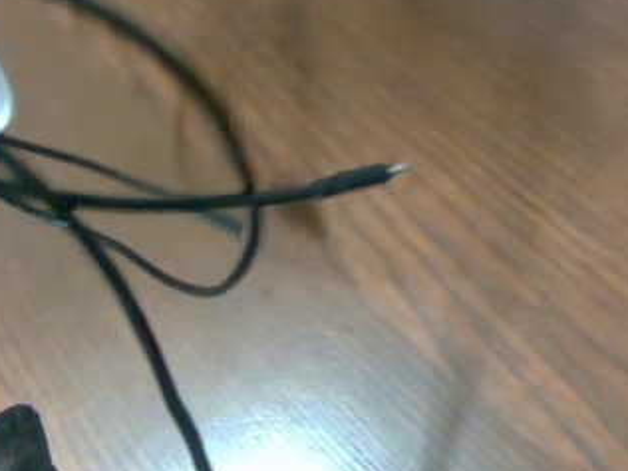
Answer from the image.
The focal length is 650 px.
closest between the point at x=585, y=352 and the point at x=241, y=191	The point at x=585, y=352
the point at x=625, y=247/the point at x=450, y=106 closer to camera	The point at x=625, y=247
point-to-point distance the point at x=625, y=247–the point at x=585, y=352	0.051 m
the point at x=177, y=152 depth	0.387 m
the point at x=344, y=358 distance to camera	0.318 m
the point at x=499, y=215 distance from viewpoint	0.306 m
